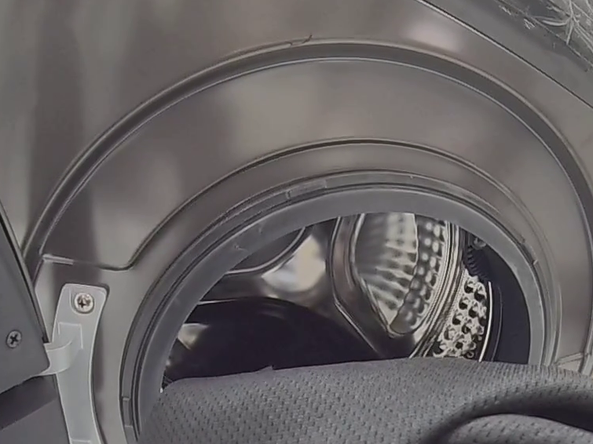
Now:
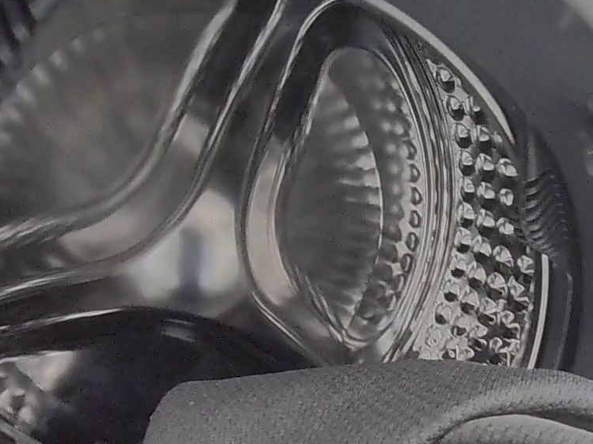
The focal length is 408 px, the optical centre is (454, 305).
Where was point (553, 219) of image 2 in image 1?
[476, 265]
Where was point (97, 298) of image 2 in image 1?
[236, 294]
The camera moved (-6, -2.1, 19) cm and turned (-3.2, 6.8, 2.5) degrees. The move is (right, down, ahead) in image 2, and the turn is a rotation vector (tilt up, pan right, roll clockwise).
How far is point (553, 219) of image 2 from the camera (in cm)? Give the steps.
Match in image 1: (476, 265)
Lens distortion: small
Without the rotation = (476, 265) rotated by (3.2, -6.8, -2.5) degrees = (425, 242)
Parallax in x = 425 − 553 = -128 px
Pixels from centre = 425 − 454 = -29 px
Depth = (focal length × move right − pixels from centre × move ahead) ÷ parallax = (408 × (-6) − (-29) × 19) ÷ (-128) = (-2448 − (-551)) ÷ (-128) = -1897 ÷ (-128) = 14.8 cm
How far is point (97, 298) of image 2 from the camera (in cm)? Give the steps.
Match in image 1: (236, 294)
Lens distortion: too large to triangulate
Depth ≈ 24.4 cm
